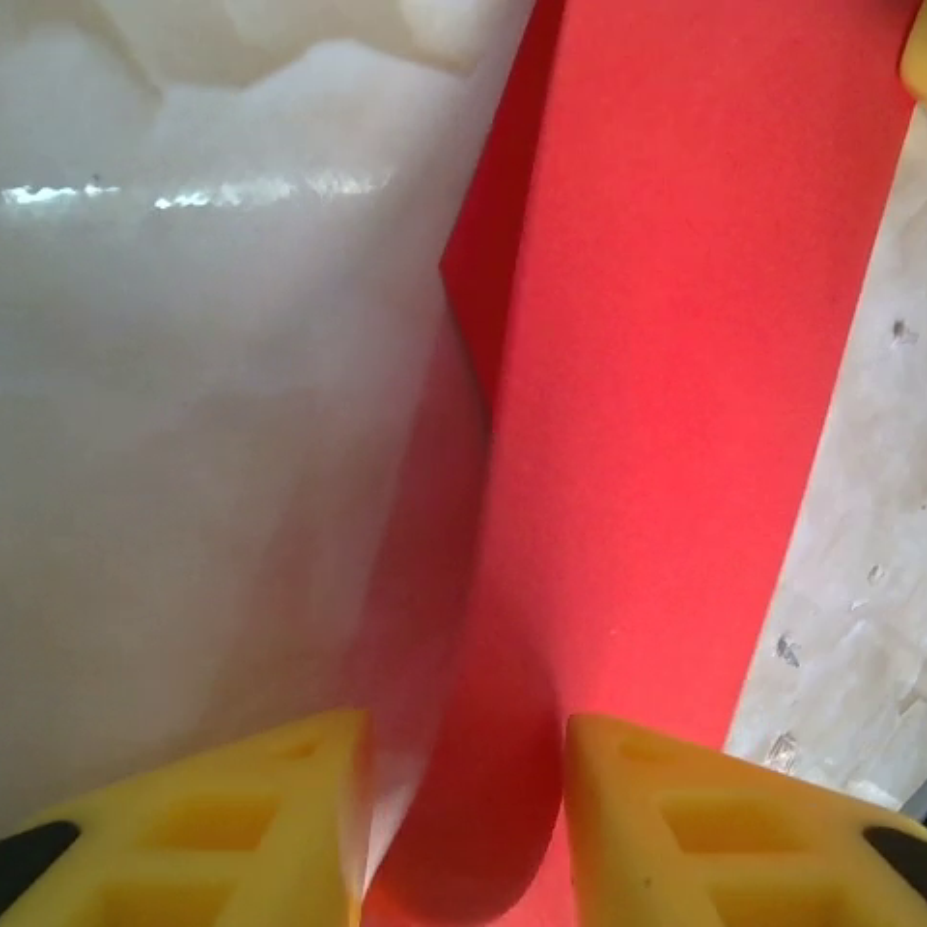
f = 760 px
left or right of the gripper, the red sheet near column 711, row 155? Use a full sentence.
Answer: The side of the gripper that the red sheet near column 711, row 155 is on is the right.
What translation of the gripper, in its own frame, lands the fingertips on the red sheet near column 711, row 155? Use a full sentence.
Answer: In the end effector's frame, the offset from the fingertips to the red sheet near column 711, row 155 is 3.5 centimeters to the right, 6.5 centimeters up and 5.0 centimeters forward.
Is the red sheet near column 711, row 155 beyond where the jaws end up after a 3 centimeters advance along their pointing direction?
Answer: yes
